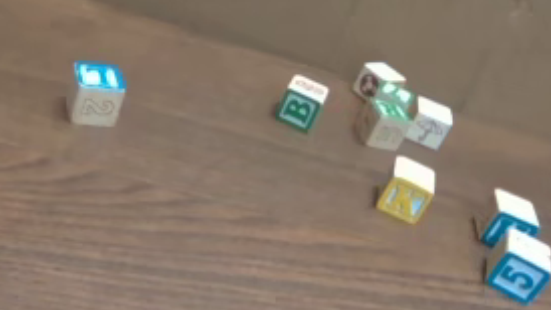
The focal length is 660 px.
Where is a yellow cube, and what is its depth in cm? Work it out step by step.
Location: (409, 190)
Endpoints: (397, 216), (419, 166)
Size in pixels = sqrt((419 - 397)^2 + (216 - 166)^2) = 55 px
Physical size: about 3.8 cm
Distance = focal length * physical size / size in pixels = 660 * 3.8 / 55 = 45.6 cm
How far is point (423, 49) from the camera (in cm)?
63.2
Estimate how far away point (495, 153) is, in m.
0.599
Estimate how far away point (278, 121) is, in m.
0.520
